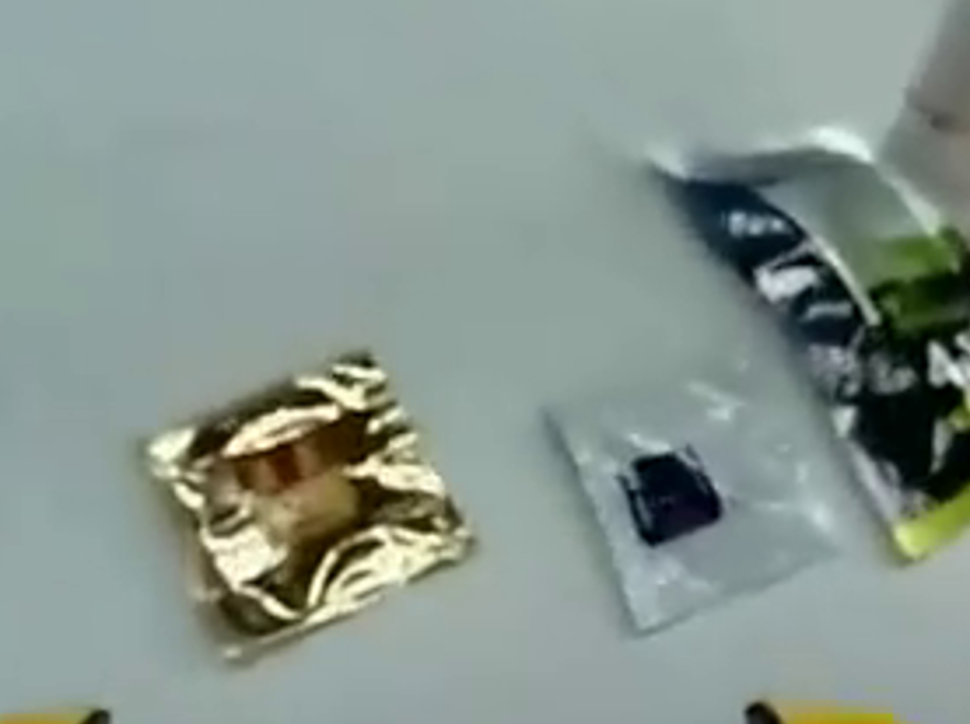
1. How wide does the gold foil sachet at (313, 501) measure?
61mm or so.
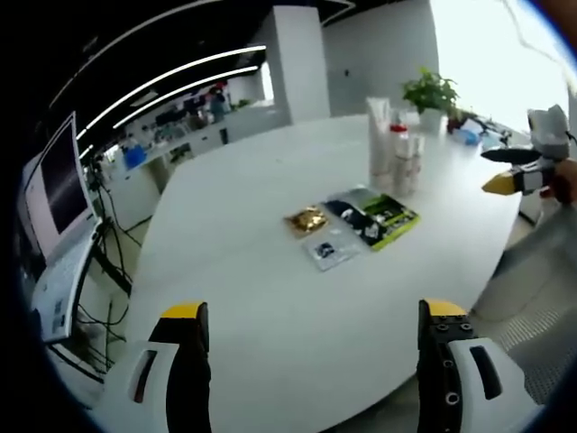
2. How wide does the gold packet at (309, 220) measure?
65mm or so.
